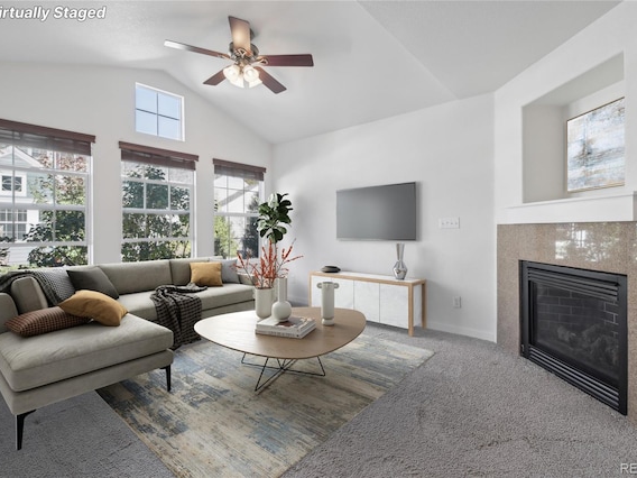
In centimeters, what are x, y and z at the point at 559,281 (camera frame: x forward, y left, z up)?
(256, -193, -34)

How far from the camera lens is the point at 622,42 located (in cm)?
199

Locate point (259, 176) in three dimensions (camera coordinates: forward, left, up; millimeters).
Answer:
(5744, 1003, 1074)

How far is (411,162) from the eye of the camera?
411cm

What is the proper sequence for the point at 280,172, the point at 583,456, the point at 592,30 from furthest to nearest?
the point at 280,172
the point at 592,30
the point at 583,456

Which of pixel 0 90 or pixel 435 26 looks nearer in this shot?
pixel 435 26

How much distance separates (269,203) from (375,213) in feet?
5.60

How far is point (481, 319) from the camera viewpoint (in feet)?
11.5

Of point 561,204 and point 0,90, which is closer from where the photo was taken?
point 561,204

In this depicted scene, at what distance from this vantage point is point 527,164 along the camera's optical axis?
2966 mm

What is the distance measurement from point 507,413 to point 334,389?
1.13m

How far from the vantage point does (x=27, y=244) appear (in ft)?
12.1

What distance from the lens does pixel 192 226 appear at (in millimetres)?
4956

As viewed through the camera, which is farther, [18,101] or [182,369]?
[18,101]

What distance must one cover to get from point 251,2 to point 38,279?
2.97 metres

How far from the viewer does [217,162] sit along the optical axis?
513 cm

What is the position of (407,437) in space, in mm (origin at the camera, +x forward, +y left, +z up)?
(1829, -503, -1109)

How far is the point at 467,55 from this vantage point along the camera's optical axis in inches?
111

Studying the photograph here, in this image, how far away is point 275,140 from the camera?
5.71 m

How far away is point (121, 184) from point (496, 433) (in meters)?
4.57

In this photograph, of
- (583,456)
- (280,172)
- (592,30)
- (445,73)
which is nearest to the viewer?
(583,456)

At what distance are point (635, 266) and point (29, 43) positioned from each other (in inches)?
206

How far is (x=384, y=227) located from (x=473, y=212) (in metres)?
1.13
